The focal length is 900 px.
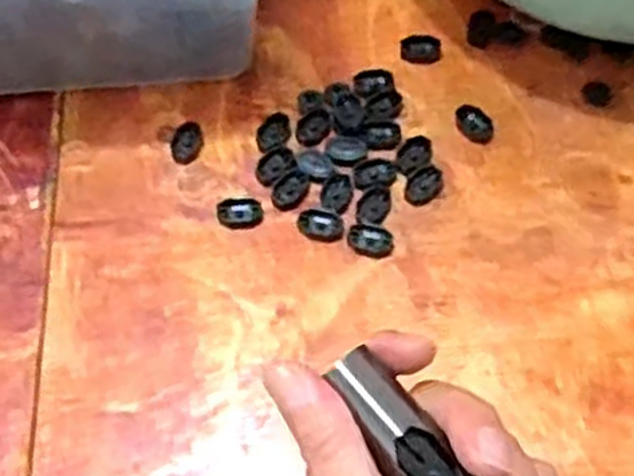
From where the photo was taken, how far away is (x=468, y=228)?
44.4cm

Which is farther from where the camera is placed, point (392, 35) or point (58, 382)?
point (392, 35)

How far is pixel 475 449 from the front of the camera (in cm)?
28.3

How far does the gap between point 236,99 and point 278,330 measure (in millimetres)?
135

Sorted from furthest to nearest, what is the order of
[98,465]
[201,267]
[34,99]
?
[34,99] > [201,267] > [98,465]

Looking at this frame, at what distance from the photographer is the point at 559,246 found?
442 mm

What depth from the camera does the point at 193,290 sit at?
0.431 metres

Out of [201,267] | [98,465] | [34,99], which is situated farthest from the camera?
[34,99]

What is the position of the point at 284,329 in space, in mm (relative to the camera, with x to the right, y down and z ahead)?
(-15, 42, 421)

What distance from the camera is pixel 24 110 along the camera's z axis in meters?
0.481

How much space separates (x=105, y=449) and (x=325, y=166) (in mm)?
170

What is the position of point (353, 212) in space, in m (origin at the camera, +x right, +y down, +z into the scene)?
(0.018, -0.013, 0.443)

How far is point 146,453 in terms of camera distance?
1.301ft

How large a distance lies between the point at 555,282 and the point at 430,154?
0.291 feet

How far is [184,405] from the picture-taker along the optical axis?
40.4 centimetres

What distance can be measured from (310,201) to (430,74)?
0.340 feet

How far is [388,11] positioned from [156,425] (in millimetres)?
263

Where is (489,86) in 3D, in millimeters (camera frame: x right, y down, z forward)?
(93, -81, 482)

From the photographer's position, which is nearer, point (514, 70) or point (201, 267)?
point (201, 267)

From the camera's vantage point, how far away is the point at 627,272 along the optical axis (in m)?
0.429

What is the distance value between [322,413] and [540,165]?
0.221 m

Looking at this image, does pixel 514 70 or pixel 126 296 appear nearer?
pixel 126 296

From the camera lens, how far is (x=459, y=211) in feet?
1.466
